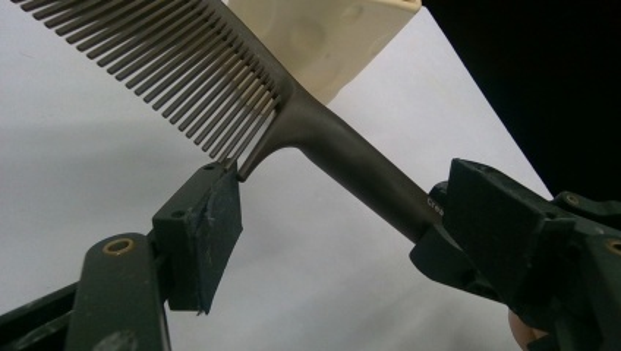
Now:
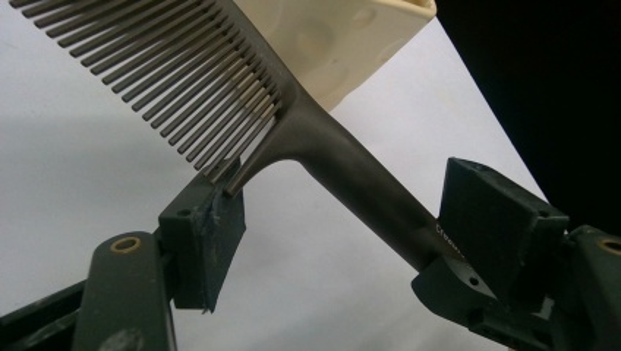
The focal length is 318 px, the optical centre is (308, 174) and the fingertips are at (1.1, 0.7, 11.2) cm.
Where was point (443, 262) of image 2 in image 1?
[435, 231]
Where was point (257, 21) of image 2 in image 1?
[252, 23]
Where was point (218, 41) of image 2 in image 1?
[220, 45]
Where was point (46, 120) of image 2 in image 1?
[63, 123]
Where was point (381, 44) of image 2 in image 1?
[370, 38]
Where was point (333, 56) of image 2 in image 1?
[325, 51]
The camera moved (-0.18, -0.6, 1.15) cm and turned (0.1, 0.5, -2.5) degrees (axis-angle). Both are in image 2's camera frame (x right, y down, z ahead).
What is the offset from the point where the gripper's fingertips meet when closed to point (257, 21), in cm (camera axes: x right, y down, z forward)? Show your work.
Match in image 1: (252, 23)
Lens distortion: small
Without the rotation = (252, 23) rotated by (-0.1, -0.5, 2.5) degrees = (256, 21)
Shift in x = 256 - 257 = -1 px, too small to triangulate
Estimated depth ≈ 17.2 cm
Right of the camera = (x - centre x) * depth / focal length = (257 - 308) * 17.2 / 318 = -2.8 cm
Down from the camera = (y - centre y) * depth / focal length = (21 - 174) * 17.2 / 318 = -8.3 cm
From the fingertips = (right, down, depth) - fingertips = (-2.8, -8.3, 17.2) - (1.1, 0.7, 11.2) = (-3.9, -9.0, 6.0) cm
Is that point where the fingertips would close? no
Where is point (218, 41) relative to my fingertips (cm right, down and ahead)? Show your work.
Match in image 1: (220, 45)
Lens distortion: small
Without the rotation = (220, 45) rotated by (-0.1, -0.5, 2.5) degrees = (223, 42)
Shift in x = 223 - 218 = 5 px, too small to triangulate
Estimated depth ≈ 7.5 cm
Right of the camera = (x - centre x) * depth / focal length = (218 - 308) * 7.5 / 318 = -2.1 cm
Down from the camera = (y - centre y) * depth / focal length = (41 - 174) * 7.5 / 318 = -3.1 cm
From the fingertips = (right, down, depth) - fingertips = (-2.1, -3.1, 7.5) - (1.1, 0.7, 11.2) = (-3.2, -3.8, -3.7) cm
Is that point where the fingertips would close? no
